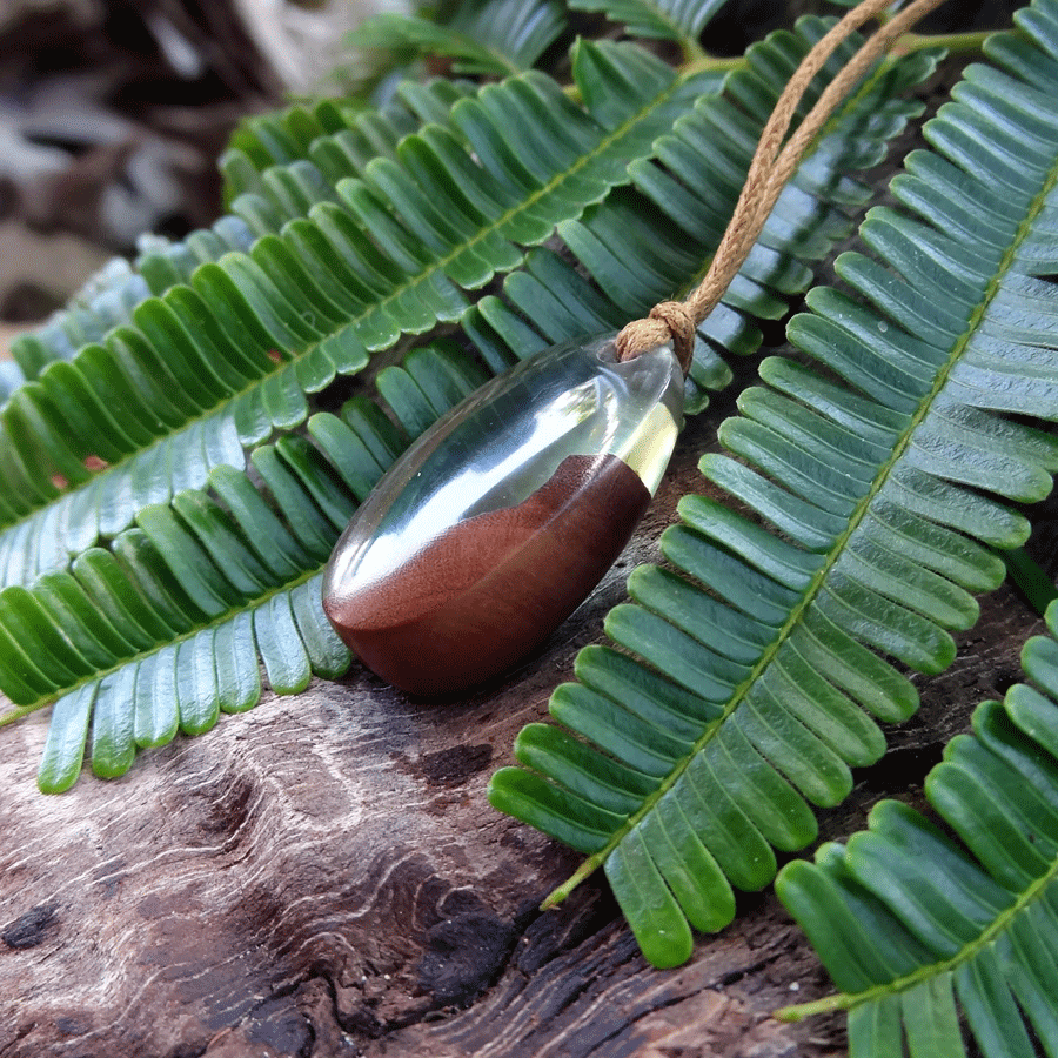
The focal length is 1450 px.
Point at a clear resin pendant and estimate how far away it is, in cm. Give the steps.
Location: (503, 515)
Edge pixels: (362, 660), (669, 346)
Size in pixels = sqrt((669 - 362)^2 + (660 - 346)^2) = 439 px
True size: about 3.5 cm
Distance = focal length * true size / size in pixels = 1450 * 3.5 / 439 = 11.6 cm
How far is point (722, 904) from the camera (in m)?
0.102
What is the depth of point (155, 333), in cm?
13.4
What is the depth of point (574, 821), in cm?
10.5
